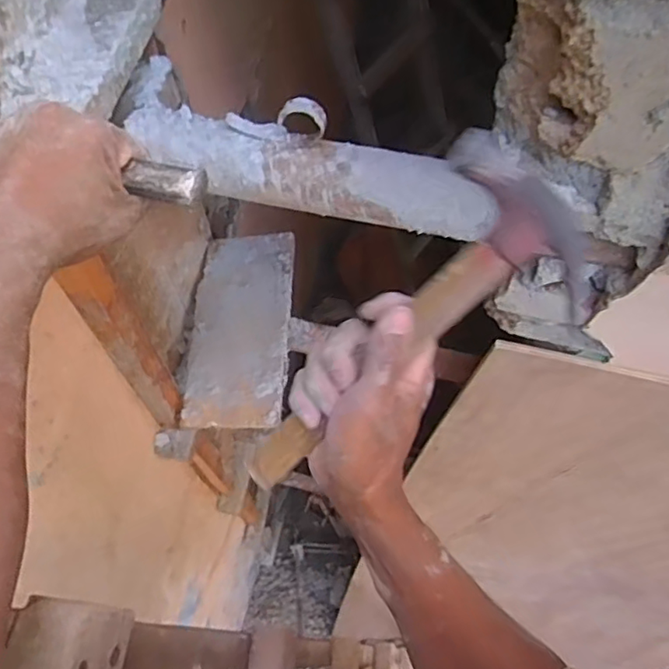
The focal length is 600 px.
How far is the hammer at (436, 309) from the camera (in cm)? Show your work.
Edges: (495, 135), (265, 488)
Actual size across the view ≈ 27.0 cm
Apparent size = √((495 − 265)² + (488 − 135)²) = 421 px
Depth = focal length × actual size / apparent size = 600 × 27.0 / 421 = 38.5 cm
